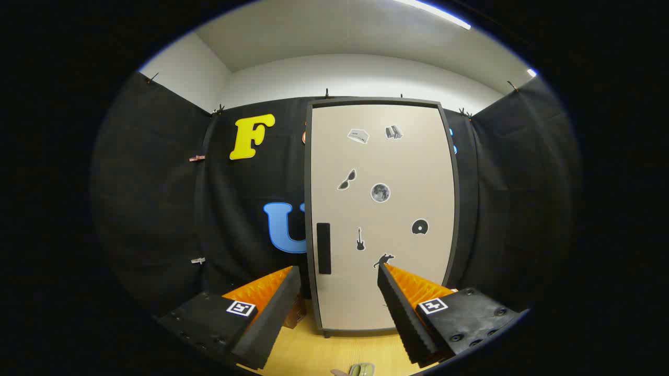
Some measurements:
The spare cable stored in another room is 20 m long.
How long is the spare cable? 20 m
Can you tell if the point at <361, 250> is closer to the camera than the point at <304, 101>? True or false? true
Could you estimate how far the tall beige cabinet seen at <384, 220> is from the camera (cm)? 35.4
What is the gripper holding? The gripper is open and doesn't appear to be holding anything.
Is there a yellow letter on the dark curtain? Yes, a yellow F.
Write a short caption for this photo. A two-fingered gripper faces a beige door decorated with stickers, with black curtains around it.
